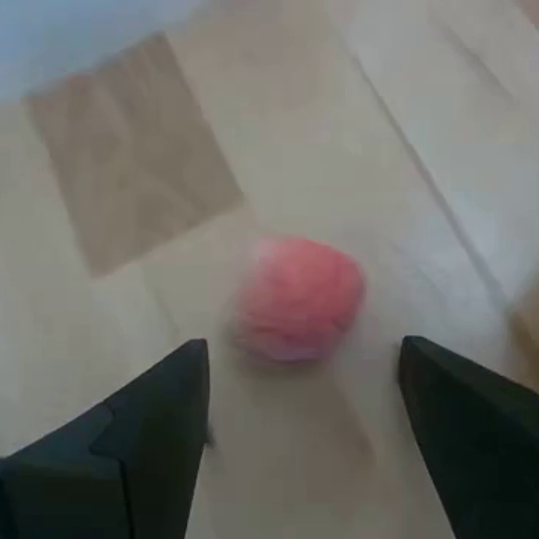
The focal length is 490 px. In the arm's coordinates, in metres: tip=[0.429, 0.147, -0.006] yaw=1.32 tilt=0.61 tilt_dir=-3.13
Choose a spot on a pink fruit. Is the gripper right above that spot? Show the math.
Pink fruit: pixel (295, 300)
Spot straight below the gripper: (308, 355)
Error right in the picture ≈ -0.001 m
Error up in the picture ≈ 0.010 m
Picture right, in the arm's axes = (cos(yaw), sin(yaw)) = (cos(1.32), sin(1.32)) = (0.248, 0.969)
Picture up, in the arm's axes = (-sin(yaw), cos(yaw)) = (-0.969, 0.248)
Move = error right × picture right + error up × picture up = -0.001 × (0.248, 0.969) + 0.010 × (-0.969, 0.248) = (-0.010, 0.002) m
Target = tip + move = (0.429, 0.147) + (-0.010, 0.002) = (0.419, 0.149) m
Length of the move = √((-0.010)² + 0.002²) = 0.010 m
Lined up (within 0.02 m)? 0.010 < 0.02, so yes
